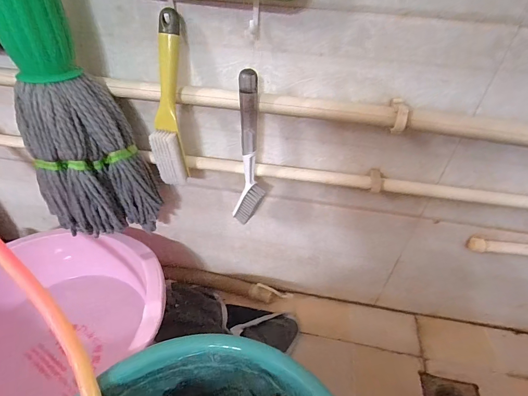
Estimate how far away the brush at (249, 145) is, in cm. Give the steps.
Opposite edges: (252, 68), (245, 223)
Real size parallel to the image plane ≈ 22.3 cm
Size in pixels = sqrt((252 - 245)^2 + (223 - 68)^2) = 155 px
Focal length ≈ 310 px
Distance = focal length * real size / size in pixels = 310 * 22.3 / 155 = 44.6 cm
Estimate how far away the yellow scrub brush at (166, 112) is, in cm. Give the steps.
Opposite edges: (161, 9), (170, 184)
Real size parallel to the image plane ≈ 23.6 cm
Size in pixels = sqrt((170 - 161)^2 + (184 - 9)^2) = 175 px
Distance = focal length * real size / size in pixels = 310 * 23.6 / 175 = 41.8 cm
